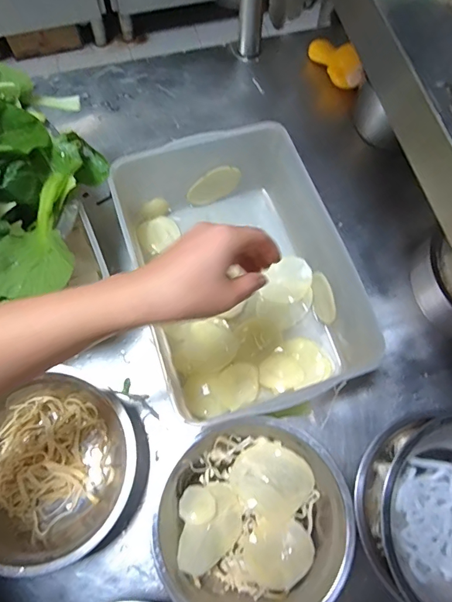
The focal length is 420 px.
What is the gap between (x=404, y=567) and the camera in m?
0.41

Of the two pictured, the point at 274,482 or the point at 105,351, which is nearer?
the point at 274,482

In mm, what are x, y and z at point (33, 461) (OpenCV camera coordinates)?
(-210, 175, 450)

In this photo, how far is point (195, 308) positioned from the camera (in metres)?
0.30

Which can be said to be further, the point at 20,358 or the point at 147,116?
the point at 147,116

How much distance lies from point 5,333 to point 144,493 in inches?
11.01

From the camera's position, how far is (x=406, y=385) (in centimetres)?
51.3

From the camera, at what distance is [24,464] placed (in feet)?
1.47

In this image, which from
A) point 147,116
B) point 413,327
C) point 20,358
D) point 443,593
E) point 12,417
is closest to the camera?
point 20,358

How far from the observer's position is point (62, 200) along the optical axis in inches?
17.20

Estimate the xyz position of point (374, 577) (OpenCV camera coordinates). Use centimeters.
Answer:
(15.8, 29.5, 44.2)

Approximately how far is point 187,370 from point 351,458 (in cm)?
21.7

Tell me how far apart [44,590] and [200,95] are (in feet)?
2.27

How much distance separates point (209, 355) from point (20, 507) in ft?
0.85

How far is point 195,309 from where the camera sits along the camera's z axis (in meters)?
0.30

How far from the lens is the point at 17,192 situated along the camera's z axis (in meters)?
0.42

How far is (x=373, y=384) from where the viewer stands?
51.4 centimetres

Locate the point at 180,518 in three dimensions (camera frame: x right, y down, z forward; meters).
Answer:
(-0.048, 0.228, 0.435)

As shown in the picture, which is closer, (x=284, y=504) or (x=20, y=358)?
(x=20, y=358)

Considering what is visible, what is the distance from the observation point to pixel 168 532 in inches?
16.30

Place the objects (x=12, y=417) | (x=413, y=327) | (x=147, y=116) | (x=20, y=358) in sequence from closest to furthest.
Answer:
(x=20, y=358) → (x=12, y=417) → (x=413, y=327) → (x=147, y=116)

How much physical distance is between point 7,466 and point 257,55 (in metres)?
0.70

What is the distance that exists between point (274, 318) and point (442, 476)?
0.821 ft
